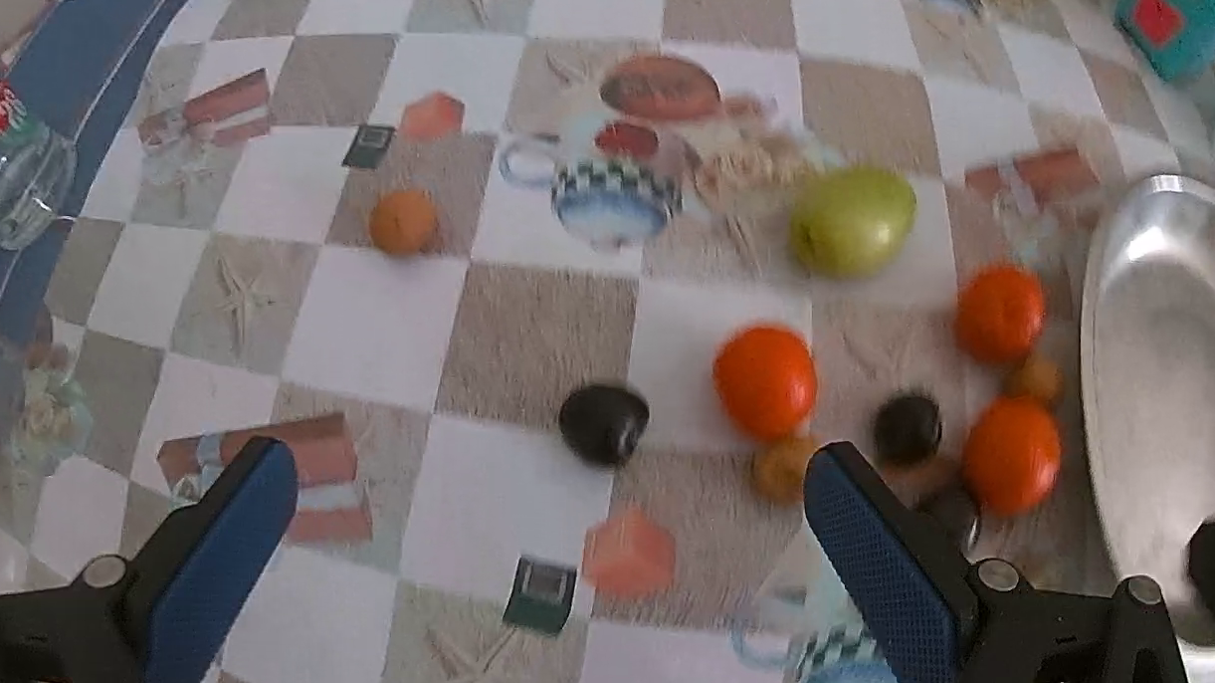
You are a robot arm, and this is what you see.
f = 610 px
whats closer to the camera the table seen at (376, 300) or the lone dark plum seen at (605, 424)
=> The lone dark plum.
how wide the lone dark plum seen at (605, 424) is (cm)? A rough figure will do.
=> 3 centimeters.
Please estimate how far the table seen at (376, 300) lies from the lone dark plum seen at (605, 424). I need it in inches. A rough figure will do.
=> 4 inches.
